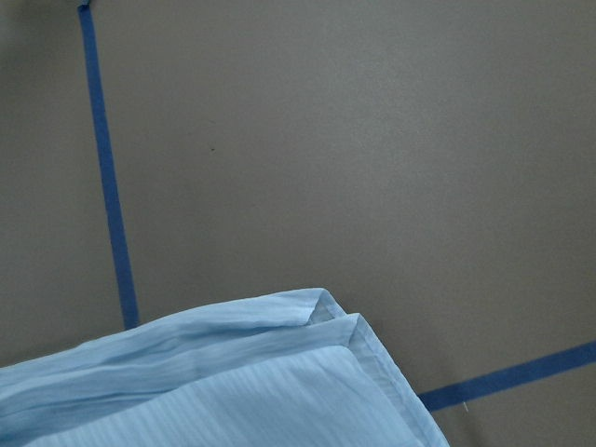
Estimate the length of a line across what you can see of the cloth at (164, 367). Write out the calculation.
Real size ≈ 22.7 cm
Opposite edges: (7, 367), (396, 367)
Size in pixels = 396 − 7 = 389 px
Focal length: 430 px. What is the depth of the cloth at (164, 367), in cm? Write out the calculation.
Depth = focal length × real size ÷ size in pixels = 430 × 22.7 ÷ 389 = 25.1 cm
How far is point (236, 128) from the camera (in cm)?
29.2
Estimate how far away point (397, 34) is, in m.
0.30
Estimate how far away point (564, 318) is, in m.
0.23
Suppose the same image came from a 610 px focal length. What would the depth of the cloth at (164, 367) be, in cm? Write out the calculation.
Depth = focal length × real size ÷ size in pixels = 610 × 22.7 ÷ 389 = 35.6 cm
